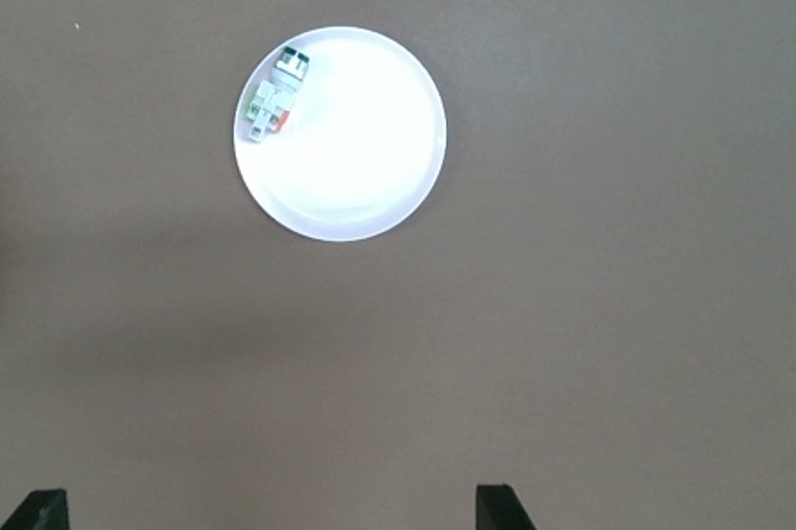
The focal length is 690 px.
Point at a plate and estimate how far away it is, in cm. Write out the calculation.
Position in the image: (352, 165)
Opposite edges: (339, 27), (339, 241)
Size in pixels = 241 - 27 = 214 px
Physical size ≈ 18.5 cm
Distance = focal length · physical size / size in pixels = 690 · 18.5 / 214 = 59.6 cm
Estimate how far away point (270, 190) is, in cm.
61.8
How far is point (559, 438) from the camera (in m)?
0.66
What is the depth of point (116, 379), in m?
0.66
